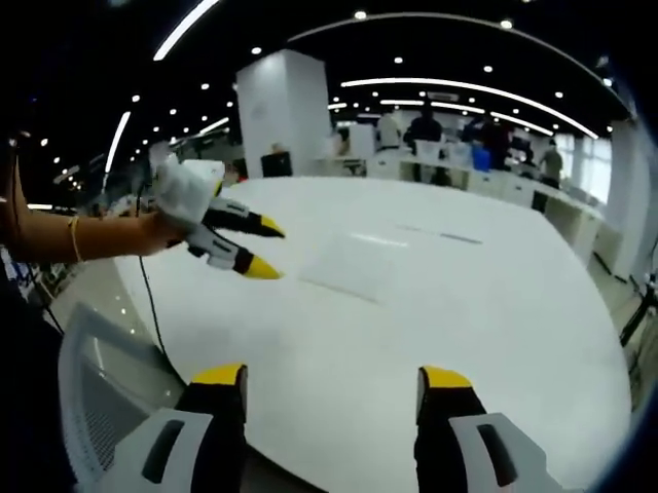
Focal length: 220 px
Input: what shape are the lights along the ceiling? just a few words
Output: long strips and small round spots
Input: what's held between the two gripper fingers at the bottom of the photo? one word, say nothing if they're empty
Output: nothing
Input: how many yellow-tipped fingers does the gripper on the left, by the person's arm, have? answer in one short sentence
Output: it has two yellow-tipped fingers.
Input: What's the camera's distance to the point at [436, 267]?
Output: around 40.5 centimetres
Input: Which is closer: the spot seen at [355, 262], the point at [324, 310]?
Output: the point at [324, 310]
